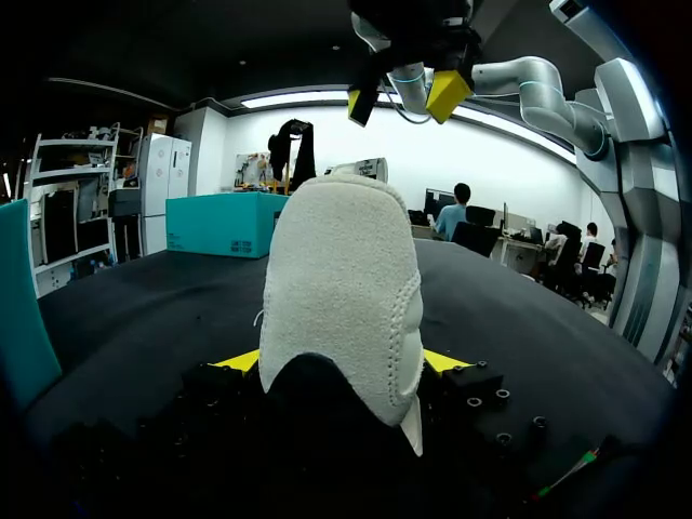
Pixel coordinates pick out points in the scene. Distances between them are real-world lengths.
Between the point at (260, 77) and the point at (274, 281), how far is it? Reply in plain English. Estimated: 3.890 m.
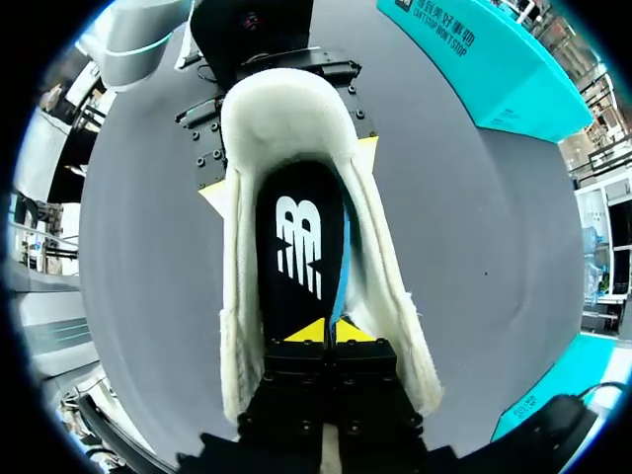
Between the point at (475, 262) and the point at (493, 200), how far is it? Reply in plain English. Estimated: 0.073 m.
